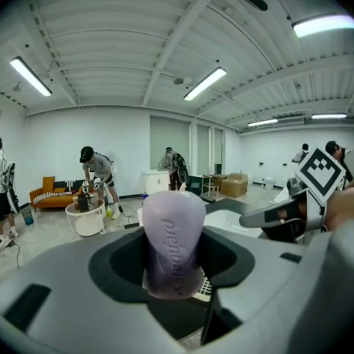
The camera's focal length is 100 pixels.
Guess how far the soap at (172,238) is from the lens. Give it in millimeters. ~73 millimeters
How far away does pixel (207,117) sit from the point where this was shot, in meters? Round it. ~3.34 meters
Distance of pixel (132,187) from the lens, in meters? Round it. ~2.74 meters
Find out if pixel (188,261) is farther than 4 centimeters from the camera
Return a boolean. True
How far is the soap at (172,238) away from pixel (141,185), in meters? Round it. ~2.97 meters
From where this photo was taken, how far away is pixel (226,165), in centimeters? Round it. ~433 centimeters
